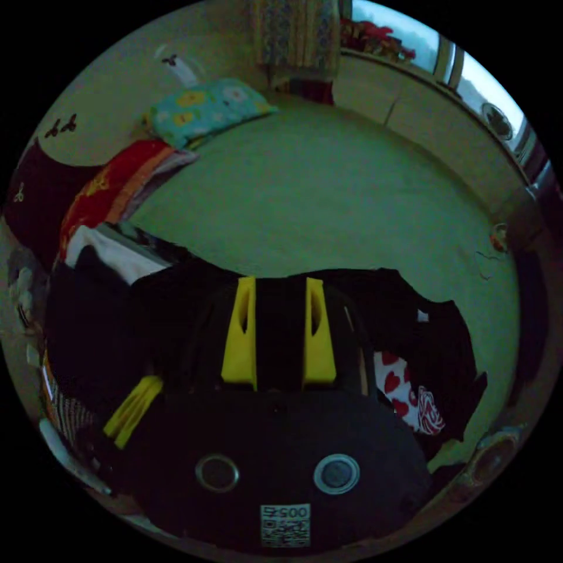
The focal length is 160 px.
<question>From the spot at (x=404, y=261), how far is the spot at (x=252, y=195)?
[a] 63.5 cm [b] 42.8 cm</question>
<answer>b</answer>
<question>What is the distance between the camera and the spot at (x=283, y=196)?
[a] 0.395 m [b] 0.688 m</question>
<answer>a</answer>
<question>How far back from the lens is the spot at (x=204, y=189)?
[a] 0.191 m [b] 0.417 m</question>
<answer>b</answer>
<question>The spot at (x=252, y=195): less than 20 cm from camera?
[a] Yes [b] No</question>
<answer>b</answer>
